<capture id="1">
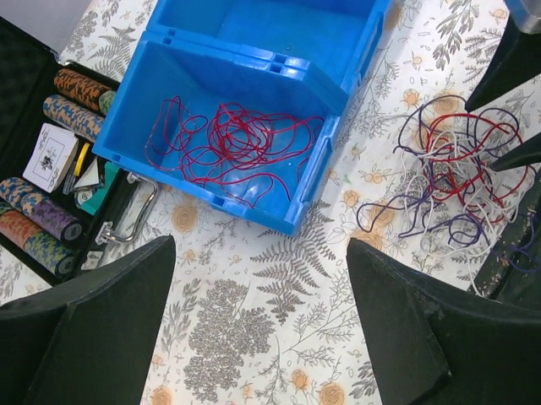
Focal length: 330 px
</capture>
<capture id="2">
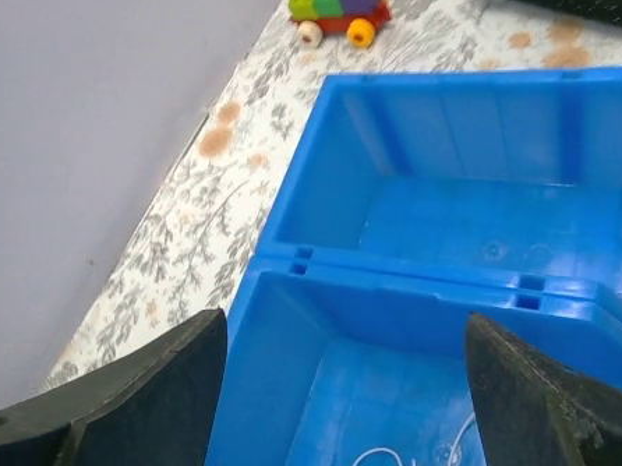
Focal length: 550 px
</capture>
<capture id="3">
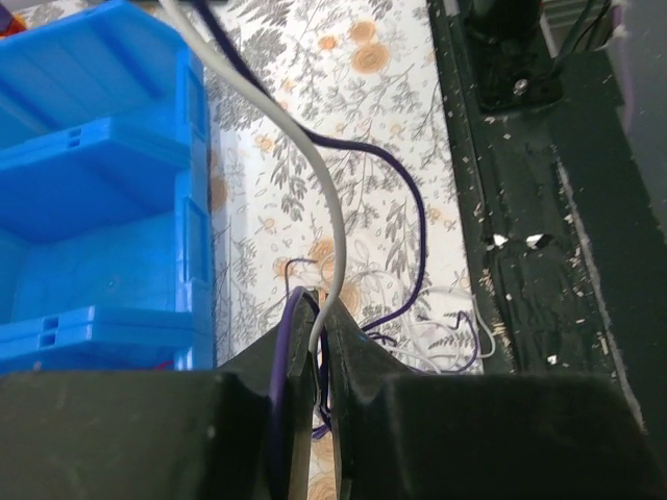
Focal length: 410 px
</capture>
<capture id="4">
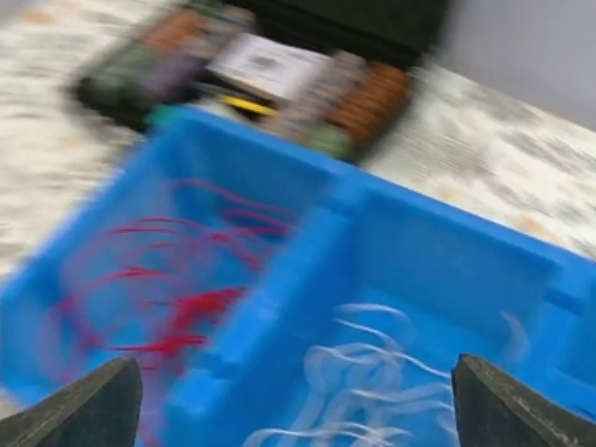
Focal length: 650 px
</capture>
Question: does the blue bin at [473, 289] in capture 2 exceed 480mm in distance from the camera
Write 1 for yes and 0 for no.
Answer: 0

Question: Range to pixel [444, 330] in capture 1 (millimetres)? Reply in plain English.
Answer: The estimated depth of pixel [444, 330] in capture 1 from the camera is 70mm.

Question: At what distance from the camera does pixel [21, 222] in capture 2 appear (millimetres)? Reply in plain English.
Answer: The distance from the camera to pixel [21, 222] in capture 2 is 504mm.

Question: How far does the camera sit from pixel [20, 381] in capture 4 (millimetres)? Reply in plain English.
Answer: From where the picture was taken, pixel [20, 381] in capture 4 is about 424mm away.

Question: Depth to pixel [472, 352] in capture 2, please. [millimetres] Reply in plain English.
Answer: Along the camera's viewing axis, pixel [472, 352] in capture 2 is 137mm out.

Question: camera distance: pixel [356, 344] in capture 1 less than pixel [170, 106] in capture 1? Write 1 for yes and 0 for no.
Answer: 1

